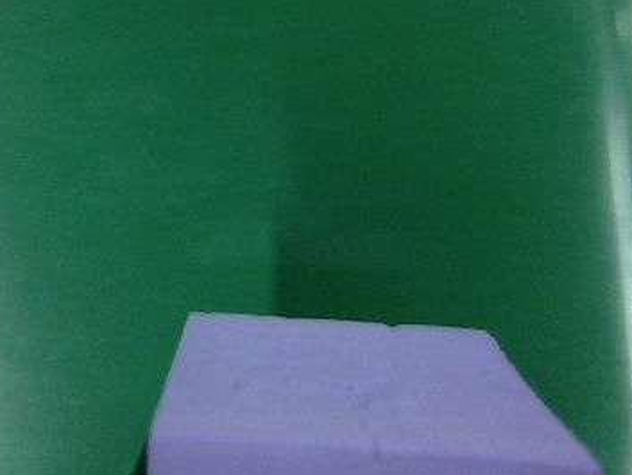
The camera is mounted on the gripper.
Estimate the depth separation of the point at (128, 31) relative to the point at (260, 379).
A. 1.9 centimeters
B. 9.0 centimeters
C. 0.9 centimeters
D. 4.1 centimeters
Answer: D. 4.1 centimeters
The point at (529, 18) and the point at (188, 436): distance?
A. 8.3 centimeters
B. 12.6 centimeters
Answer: B. 12.6 centimeters
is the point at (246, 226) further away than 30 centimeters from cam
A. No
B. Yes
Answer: A. No
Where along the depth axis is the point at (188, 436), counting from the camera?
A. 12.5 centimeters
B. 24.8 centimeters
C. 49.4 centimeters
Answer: A. 12.5 centimeters
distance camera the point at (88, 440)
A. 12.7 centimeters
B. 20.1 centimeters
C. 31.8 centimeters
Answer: B. 20.1 centimeters
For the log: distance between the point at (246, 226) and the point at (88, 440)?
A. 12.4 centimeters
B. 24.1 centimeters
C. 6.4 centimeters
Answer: C. 6.4 centimeters
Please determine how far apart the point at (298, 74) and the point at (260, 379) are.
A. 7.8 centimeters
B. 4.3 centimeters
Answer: A. 7.8 centimeters
